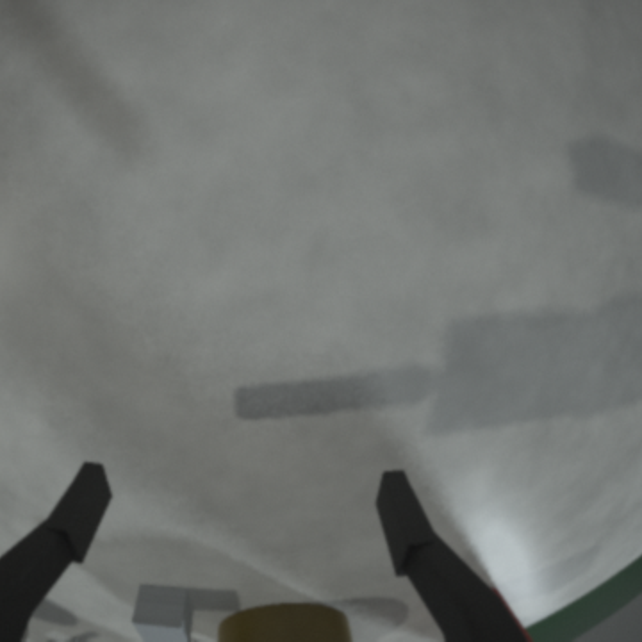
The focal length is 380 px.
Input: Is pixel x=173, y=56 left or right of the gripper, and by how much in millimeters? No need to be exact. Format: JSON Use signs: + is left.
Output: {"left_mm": 28}
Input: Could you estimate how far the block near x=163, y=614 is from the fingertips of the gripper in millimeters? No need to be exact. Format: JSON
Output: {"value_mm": 170}
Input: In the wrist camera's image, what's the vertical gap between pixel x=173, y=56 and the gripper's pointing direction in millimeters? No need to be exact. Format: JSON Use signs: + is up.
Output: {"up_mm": 154}
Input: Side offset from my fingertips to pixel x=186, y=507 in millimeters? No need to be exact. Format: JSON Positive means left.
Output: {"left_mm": 37}
